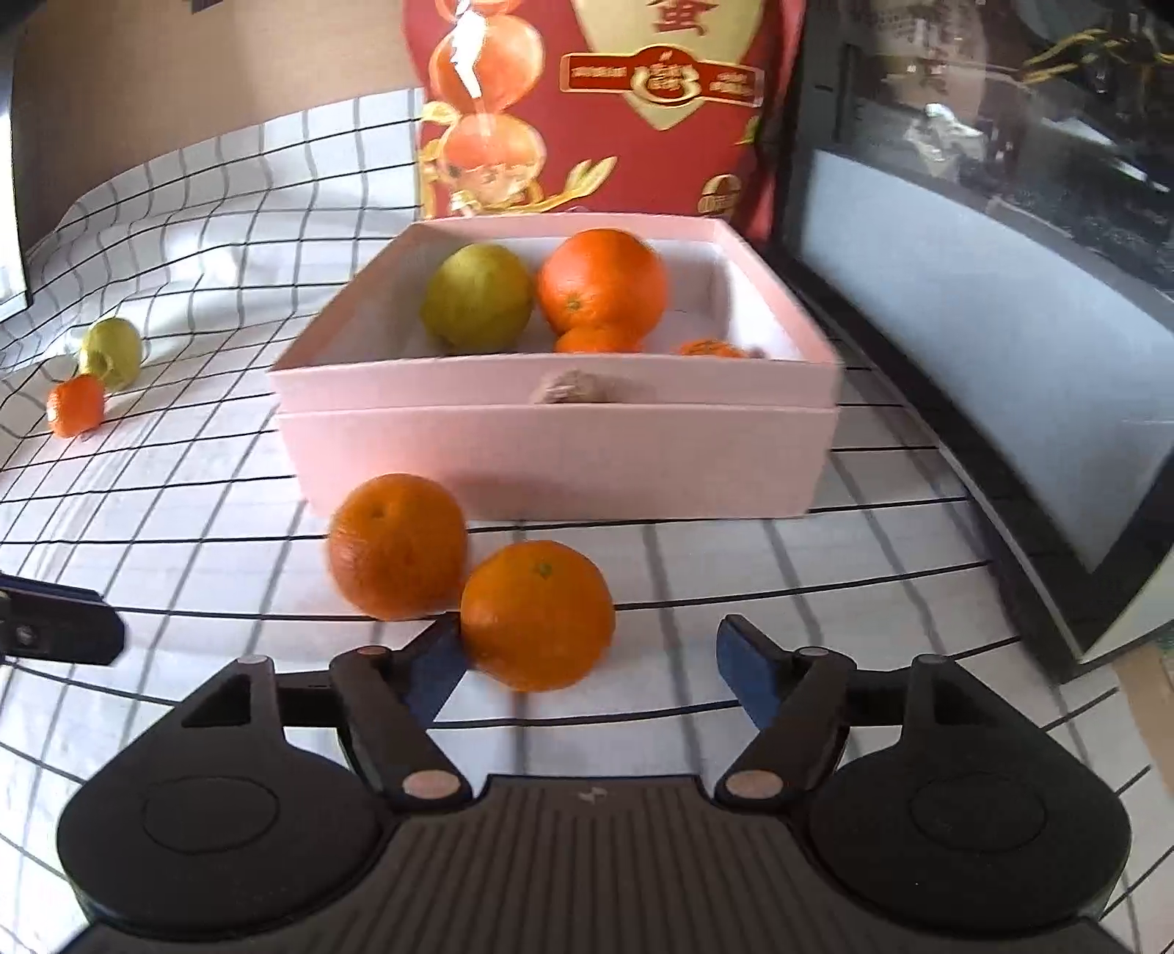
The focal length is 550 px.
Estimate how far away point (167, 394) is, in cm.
28.5
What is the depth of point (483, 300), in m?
0.262
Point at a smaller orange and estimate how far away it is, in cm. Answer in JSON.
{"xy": [538, 615], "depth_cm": 12.2}
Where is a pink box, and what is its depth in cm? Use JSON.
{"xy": [558, 456], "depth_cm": 18.3}
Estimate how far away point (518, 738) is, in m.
0.140
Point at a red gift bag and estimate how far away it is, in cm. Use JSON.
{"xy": [587, 111], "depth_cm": 26.8}
